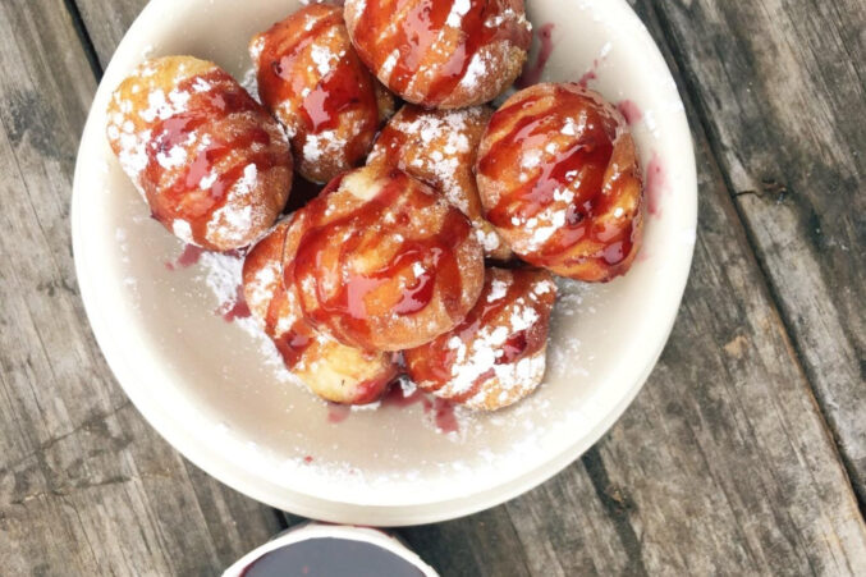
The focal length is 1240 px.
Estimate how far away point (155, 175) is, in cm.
32.0
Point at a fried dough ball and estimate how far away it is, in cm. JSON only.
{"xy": [563, 181], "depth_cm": 30.9}
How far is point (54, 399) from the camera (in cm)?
40.8
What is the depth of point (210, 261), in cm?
35.9
